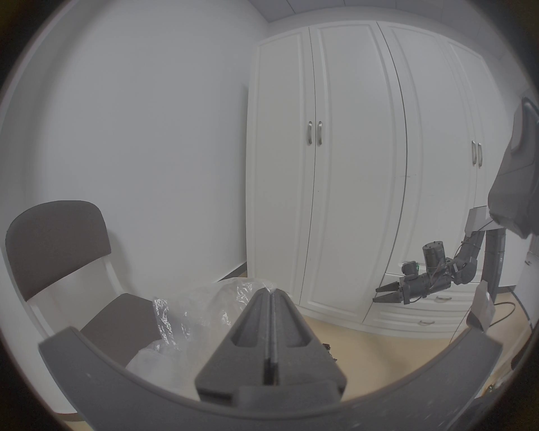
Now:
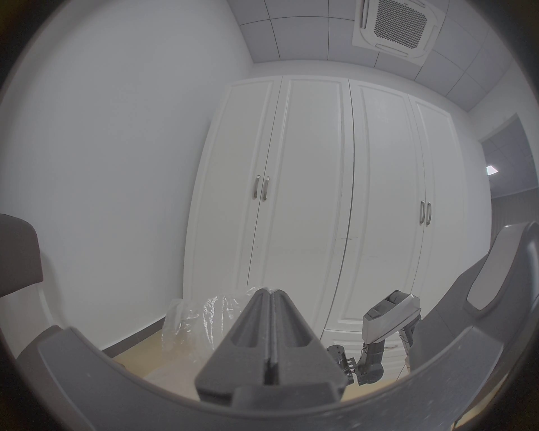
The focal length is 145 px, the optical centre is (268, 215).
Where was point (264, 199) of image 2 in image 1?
[319, 144]
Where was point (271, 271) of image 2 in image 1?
[333, 213]
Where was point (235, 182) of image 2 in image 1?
[288, 132]
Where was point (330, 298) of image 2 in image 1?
[392, 238]
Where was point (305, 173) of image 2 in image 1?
[357, 113]
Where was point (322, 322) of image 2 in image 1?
[383, 265]
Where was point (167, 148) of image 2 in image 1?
[212, 115]
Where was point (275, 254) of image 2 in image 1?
[336, 196]
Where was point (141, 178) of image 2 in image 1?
[195, 146]
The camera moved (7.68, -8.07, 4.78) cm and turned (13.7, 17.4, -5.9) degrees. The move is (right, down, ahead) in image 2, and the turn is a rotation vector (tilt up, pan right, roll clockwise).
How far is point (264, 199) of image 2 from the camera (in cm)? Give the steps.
In image 1: (319, 144)
Lens distortion: too large to triangulate
Estimated depth ≈ 65.0 cm
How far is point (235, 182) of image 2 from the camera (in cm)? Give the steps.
In image 1: (288, 132)
Lens distortion: too large to triangulate
Estimated depth ≈ 68.9 cm
